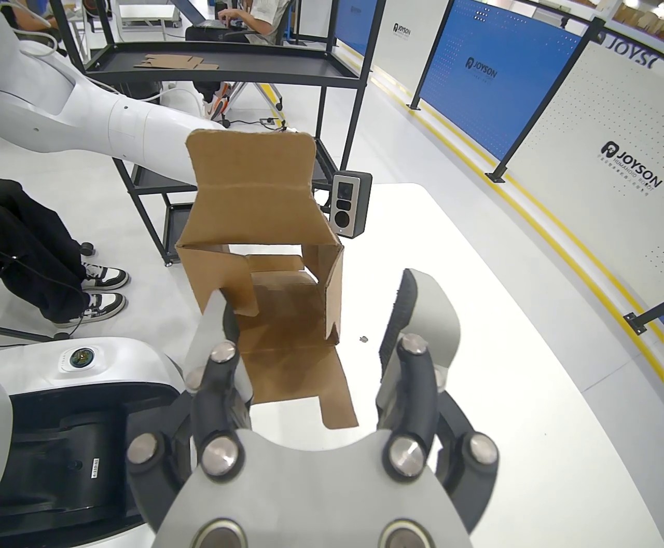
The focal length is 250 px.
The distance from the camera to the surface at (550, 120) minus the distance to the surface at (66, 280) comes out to 0.8 m.
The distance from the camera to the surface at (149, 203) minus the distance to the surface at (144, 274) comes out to 0.2 m.
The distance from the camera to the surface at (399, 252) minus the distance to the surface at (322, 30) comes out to -2.5 m.
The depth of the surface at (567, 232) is 1.6 m.
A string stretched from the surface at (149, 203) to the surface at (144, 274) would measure 0.4 m.
